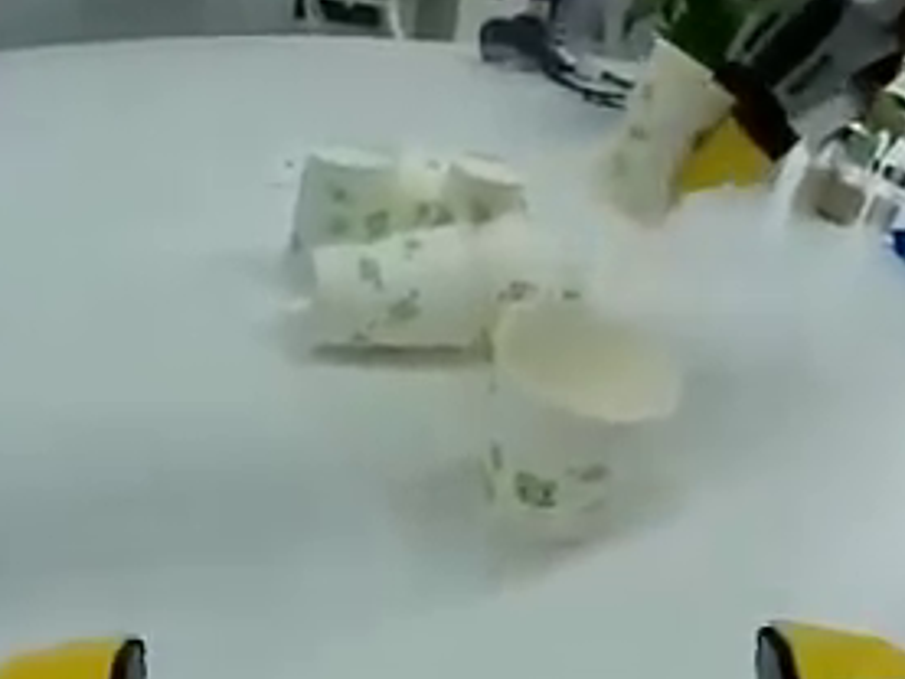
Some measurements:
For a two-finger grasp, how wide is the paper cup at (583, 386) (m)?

Probably around 0.062 metres.

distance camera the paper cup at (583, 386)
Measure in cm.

About 25.6 centimetres from the camera.

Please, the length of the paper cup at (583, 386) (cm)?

It comes to about 10.1 centimetres.

